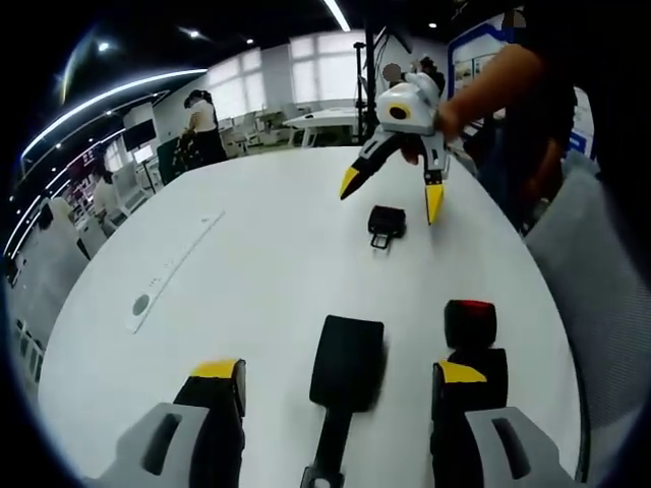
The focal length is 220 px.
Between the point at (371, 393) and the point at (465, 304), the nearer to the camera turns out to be the point at (371, 393).
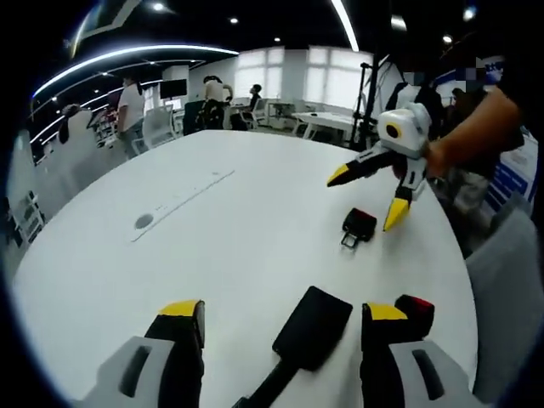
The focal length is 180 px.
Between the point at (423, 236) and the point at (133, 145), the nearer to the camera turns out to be the point at (423, 236).
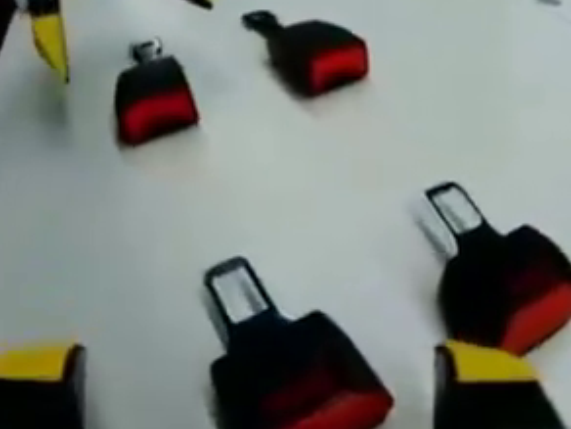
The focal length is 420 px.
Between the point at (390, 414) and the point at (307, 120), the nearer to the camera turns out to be the point at (390, 414).
